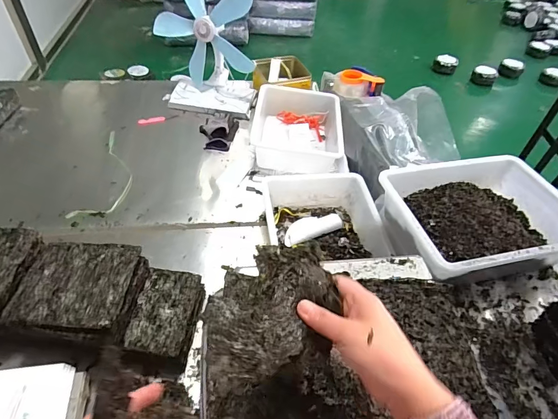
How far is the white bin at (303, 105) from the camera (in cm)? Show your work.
Endpoints: (250, 130), (342, 130)
True span ≈ 31.2 cm
Span in pixels = 342 − 250 = 92 px
Focal length ≈ 370 px
Distance from the camera = focal length × true span / span in pixels = 370 × 31.2 / 92 = 125.5 cm
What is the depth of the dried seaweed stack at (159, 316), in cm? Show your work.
Endpoints: (176, 270), (146, 374)
True span ≈ 22.3 cm
Span in pixels = √((176 − 146)² + (374 − 270)²) = 108 px
Distance from the camera = focal length × true span / span in pixels = 370 × 22.3 / 108 = 76.4 cm
